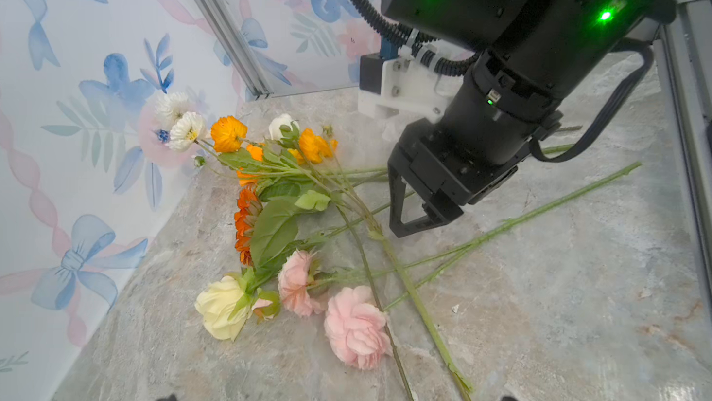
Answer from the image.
Is the pink bloom at (354,324)'s width under 10 cm?
Options: Yes | No
Yes
Tell me how far into the scene the pink bloom at (354,324) sits, measured from the camera.
Options: 30.6 cm | 19.8 cm
30.6 cm
